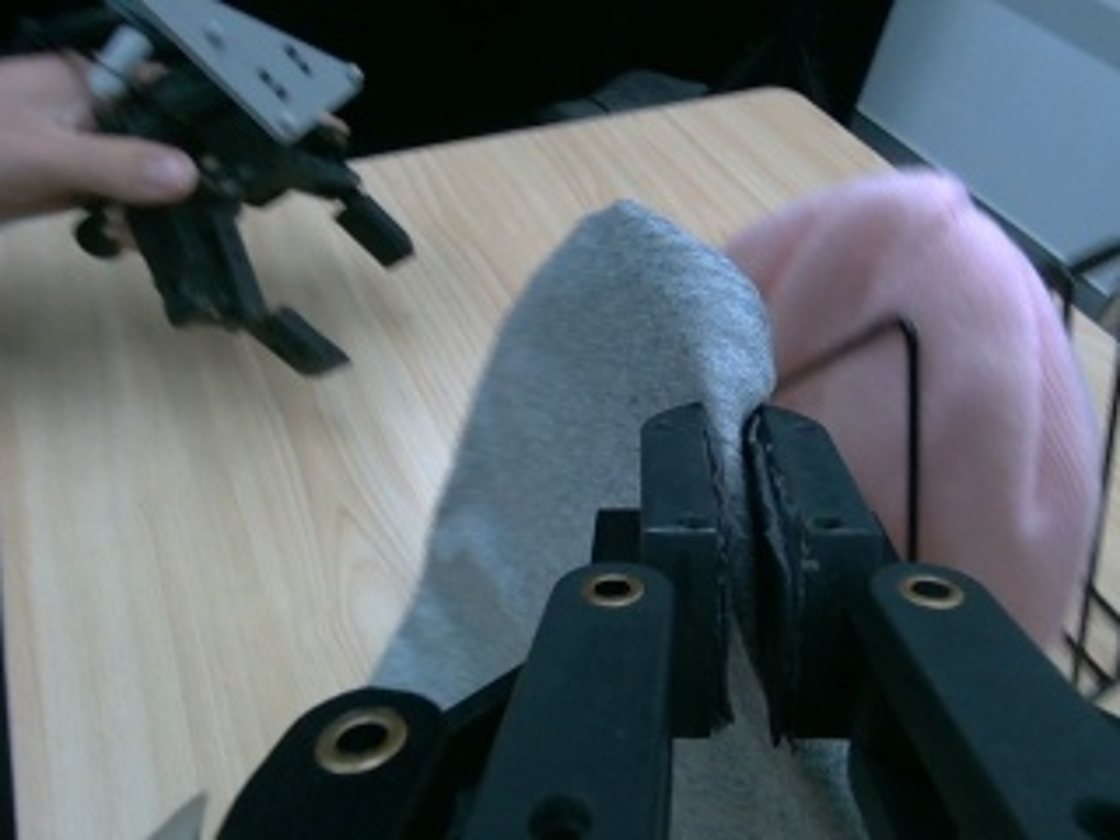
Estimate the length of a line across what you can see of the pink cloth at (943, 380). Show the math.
Actual size: about 12.3 cm
Endpoints: (796, 205), (1088, 554)
Size in pixels = sqrt((1088 - 796)^2 + (554 - 205)^2) = 455 px
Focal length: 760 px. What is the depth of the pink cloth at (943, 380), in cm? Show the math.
Distance from the camera = focal length * actual size / size in pixels = 760 * 12.3 / 455 = 20.5 cm
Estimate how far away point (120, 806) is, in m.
0.255
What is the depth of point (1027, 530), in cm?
19.8
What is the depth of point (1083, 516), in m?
0.197
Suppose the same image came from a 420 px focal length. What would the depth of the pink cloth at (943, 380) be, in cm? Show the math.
Distance from the camera = focal length * actual size / size in pixels = 420 * 12.3 / 455 = 11.4 cm
